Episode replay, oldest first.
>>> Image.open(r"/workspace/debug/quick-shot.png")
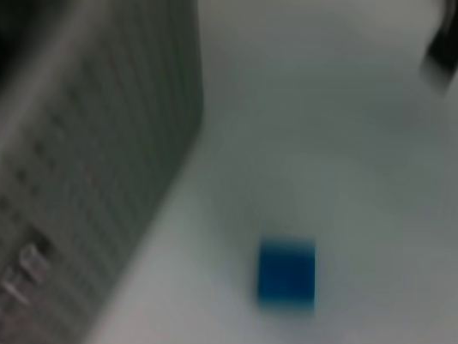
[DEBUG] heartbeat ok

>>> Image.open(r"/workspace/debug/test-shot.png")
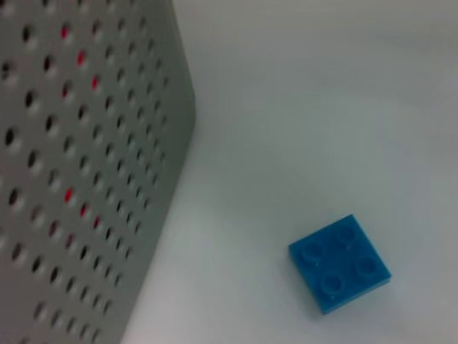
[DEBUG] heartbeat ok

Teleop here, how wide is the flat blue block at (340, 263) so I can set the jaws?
3.2 centimeters

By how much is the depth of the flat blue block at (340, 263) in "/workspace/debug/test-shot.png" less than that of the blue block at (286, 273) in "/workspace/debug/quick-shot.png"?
8.5 centimeters

